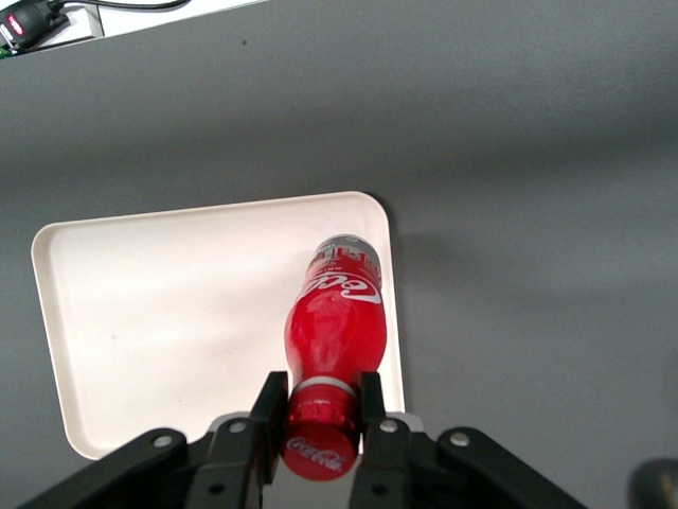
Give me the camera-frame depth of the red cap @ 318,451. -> 12.6cm.
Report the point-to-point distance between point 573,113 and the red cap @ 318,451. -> 37.4cm.
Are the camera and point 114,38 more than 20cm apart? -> Yes.
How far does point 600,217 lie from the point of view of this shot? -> 37.5cm.
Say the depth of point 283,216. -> 40.1cm.
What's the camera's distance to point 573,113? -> 36.6cm.
